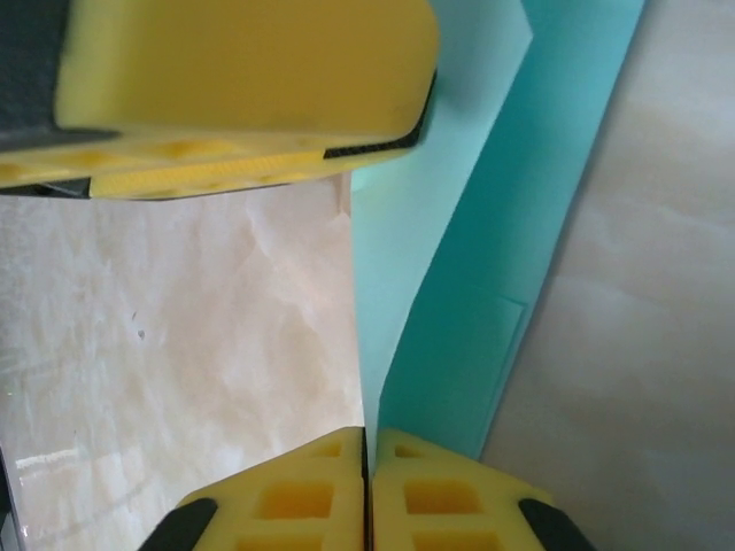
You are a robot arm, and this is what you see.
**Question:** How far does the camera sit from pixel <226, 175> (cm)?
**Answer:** 7.5

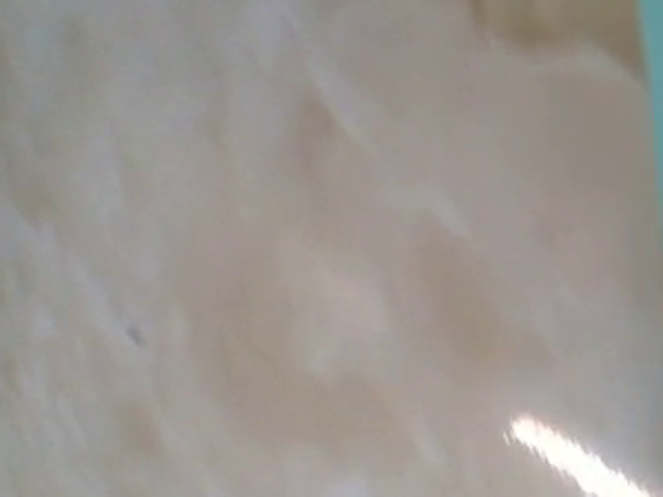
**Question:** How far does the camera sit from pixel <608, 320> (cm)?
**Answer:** 11.5

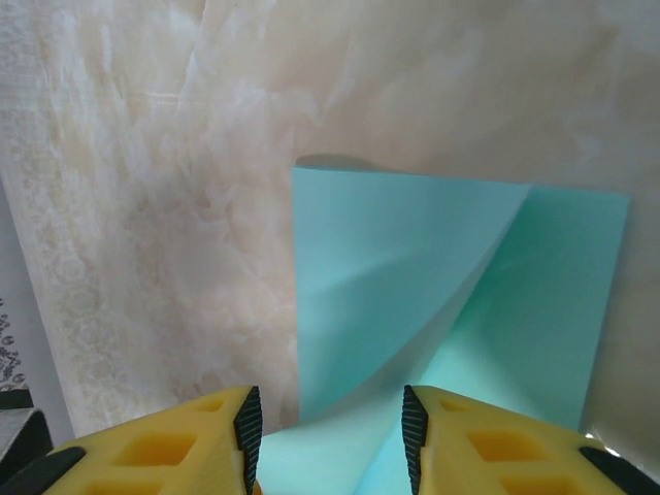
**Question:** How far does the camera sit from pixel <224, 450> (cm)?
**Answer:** 6.7

